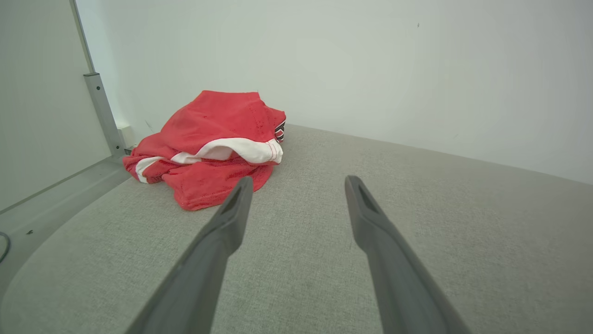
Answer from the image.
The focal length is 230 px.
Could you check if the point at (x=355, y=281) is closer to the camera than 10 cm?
No

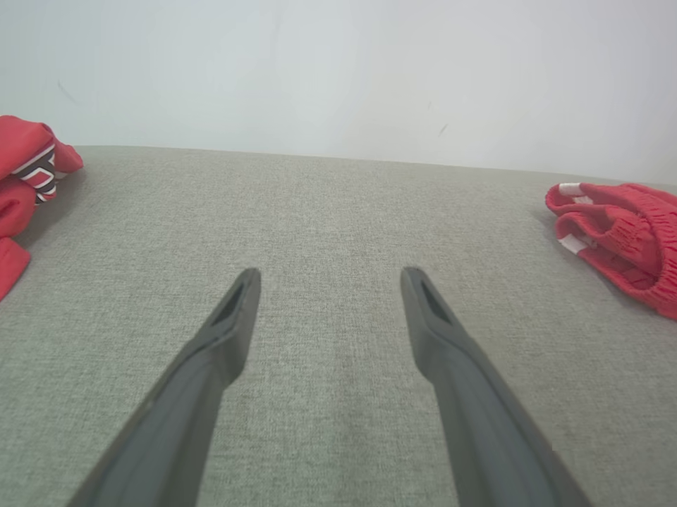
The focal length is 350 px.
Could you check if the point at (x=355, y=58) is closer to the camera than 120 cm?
Yes

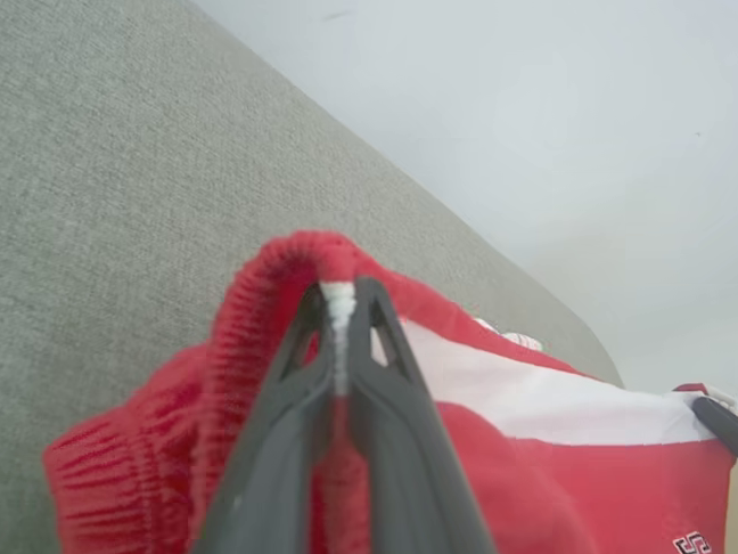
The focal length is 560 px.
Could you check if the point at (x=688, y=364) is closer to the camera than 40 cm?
No

